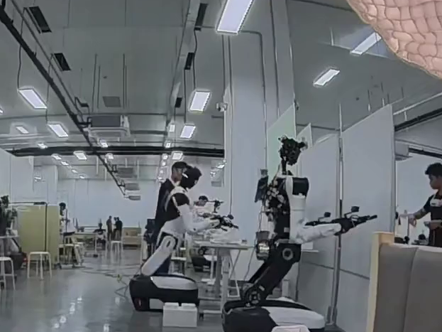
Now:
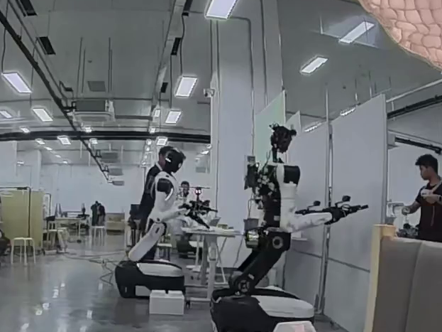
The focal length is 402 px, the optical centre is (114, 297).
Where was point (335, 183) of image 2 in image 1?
[346, 194]
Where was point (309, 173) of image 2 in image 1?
[319, 184]
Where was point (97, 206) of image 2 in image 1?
[114, 221]
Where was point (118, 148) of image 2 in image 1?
[134, 163]
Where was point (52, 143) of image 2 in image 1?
[68, 159]
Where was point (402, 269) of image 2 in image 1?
[399, 274]
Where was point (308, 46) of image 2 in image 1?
[320, 58]
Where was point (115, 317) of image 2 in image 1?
[130, 329]
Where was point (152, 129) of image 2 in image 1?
[167, 143]
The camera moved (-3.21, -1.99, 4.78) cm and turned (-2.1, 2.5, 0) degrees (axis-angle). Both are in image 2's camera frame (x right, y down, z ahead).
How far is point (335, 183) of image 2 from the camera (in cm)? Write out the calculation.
Match in image 1: (346, 194)
Lens distortion: too large to triangulate
Depth by eye ~ 296.8 cm
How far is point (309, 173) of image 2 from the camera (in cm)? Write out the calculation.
Match in image 1: (319, 184)
Lens distortion: too large to triangulate
Depth by eye ~ 347.0 cm
